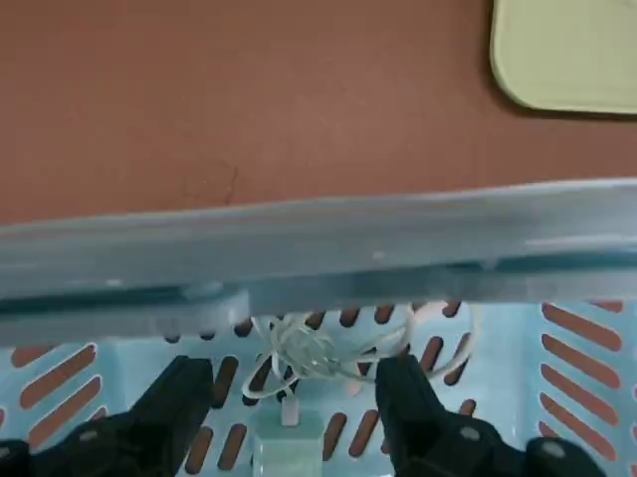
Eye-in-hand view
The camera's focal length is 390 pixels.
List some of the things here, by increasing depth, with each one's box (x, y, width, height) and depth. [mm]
light green tray: [491, 0, 146, 114], 225 mm
white charger with cable: [242, 303, 240, 174], 231 mm
light blue plastic basket: [0, 303, 637, 173], 255 mm

